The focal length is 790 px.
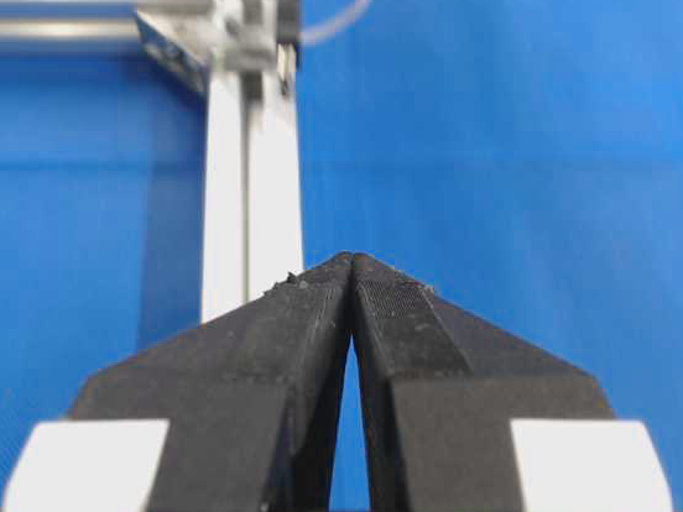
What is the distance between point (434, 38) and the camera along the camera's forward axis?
0.342 meters

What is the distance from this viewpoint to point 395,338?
0.305 feet

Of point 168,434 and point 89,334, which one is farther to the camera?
point 89,334

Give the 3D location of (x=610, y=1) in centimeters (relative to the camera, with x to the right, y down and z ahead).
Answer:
(12.6, -11.9, 36.5)

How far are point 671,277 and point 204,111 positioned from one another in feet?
0.603

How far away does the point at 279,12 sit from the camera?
0.249m

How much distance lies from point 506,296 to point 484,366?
192mm

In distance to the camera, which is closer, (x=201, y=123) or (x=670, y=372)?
(x=670, y=372)

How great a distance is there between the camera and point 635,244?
0.936 feet

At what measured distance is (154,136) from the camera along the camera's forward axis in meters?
0.298

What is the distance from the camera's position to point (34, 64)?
0.315 meters

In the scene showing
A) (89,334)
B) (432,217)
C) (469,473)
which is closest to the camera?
(469,473)

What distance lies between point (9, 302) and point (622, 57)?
0.879ft

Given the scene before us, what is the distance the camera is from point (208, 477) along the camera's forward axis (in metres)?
0.063

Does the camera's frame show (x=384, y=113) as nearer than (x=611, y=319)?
No

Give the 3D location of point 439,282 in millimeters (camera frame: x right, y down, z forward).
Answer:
(34, 9, 269)

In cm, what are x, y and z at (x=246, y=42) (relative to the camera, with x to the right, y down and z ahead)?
(-3.4, -7.6, 28.1)

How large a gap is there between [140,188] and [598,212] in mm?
168

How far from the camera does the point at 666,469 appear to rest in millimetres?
236

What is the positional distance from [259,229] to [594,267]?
0.393 ft

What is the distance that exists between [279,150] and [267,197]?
1.8cm

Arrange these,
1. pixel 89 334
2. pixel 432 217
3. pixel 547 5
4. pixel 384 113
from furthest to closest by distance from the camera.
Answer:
1. pixel 547 5
2. pixel 384 113
3. pixel 432 217
4. pixel 89 334

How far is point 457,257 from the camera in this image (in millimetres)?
276
